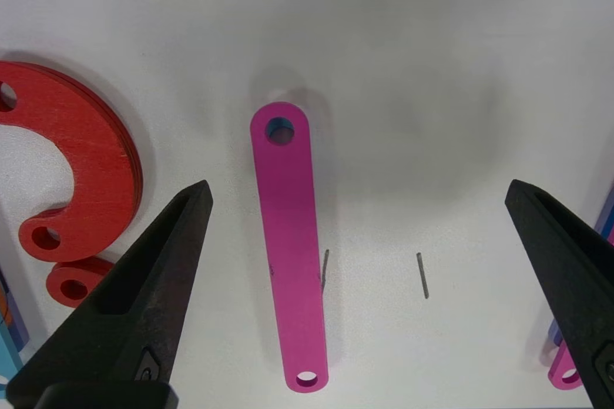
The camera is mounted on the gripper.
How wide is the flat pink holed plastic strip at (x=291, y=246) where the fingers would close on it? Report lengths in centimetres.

About 2.0cm

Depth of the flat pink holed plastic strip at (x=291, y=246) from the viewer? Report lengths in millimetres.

About 145mm

